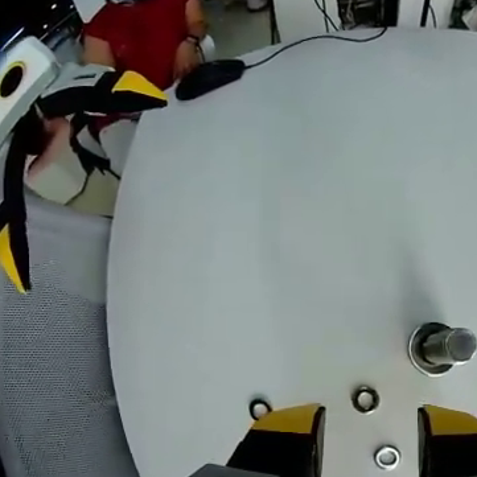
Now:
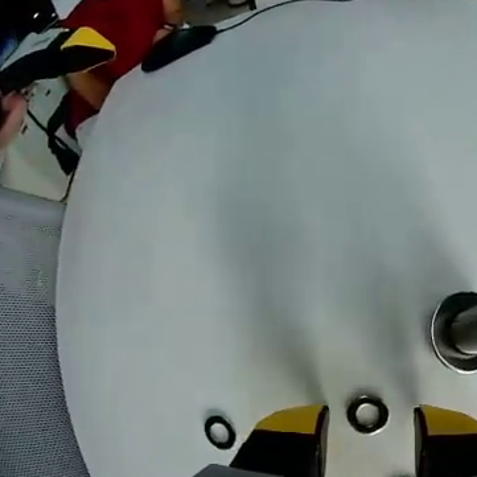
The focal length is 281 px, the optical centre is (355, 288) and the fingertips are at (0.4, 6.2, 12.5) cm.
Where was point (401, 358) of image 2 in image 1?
[389, 362]
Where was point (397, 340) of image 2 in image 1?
[386, 348]
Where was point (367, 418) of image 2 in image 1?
[365, 402]
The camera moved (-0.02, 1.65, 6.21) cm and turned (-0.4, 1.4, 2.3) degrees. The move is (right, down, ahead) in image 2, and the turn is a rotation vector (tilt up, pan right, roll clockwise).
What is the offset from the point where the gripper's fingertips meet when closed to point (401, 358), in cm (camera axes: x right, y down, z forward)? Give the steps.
In image 1: (389, 362)
Lens distortion: too large to triangulate
Estimated depth ≈ 13.1 cm
Right of the camera = (x - centre x) * depth / focal length = (401 - 355) * 13.1 / 281 = 2.1 cm
Down from the camera = (y - centre y) * depth / focal length = (358 - 288) * 13.1 / 281 = 3.3 cm
From the fingertips = (right, down, depth) - fingertips = (2.1, 3.3, 13.1) - (0.4, 6.2, 12.5) = (1.7, -2.9, 0.6) cm
Between the fingers? no
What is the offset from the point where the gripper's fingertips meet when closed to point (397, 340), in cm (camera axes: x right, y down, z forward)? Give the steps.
In image 1: (386, 348)
Lens distortion: too large to triangulate
Estimated depth ≈ 13.3 cm
Right of the camera = (x - centre x) * depth / focal length = (397 - 355) * 13.3 / 281 = 2.0 cm
Down from the camera = (y - centre y) * depth / focal length = (340 - 288) * 13.3 / 281 = 2.5 cm
From the fingertips = (right, down, depth) - fingertips = (2.0, 2.5, 13.3) - (0.4, 6.2, 12.5) = (1.6, -3.7, 0.8) cm
Between the fingers? no
